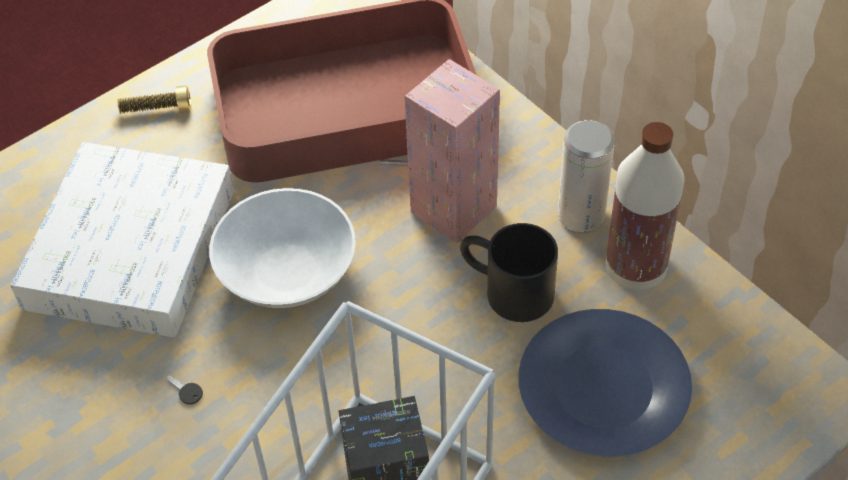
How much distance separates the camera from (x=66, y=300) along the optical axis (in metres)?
1.448

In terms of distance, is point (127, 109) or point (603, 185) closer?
point (603, 185)

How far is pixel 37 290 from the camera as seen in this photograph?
4.743ft

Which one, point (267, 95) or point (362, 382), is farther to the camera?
point (267, 95)

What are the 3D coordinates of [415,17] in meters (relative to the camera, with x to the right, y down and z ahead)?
(-0.011, -0.275, 1.700)

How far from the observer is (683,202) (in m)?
1.850

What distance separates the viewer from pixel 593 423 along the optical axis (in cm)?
137.9

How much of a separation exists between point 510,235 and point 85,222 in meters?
0.463

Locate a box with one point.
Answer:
(124, 239)

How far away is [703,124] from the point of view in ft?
5.640

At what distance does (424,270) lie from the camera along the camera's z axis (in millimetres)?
1506

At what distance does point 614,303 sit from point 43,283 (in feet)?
1.990

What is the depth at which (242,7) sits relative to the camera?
9.856ft

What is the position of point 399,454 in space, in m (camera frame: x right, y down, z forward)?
(-0.022, 0.192, 1.232)

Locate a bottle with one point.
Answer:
(645, 211)

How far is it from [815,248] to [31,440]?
93.7 centimetres

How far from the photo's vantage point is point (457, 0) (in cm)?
204.5

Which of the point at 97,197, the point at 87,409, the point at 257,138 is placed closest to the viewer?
the point at 87,409

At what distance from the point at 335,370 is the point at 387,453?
0.699 ft
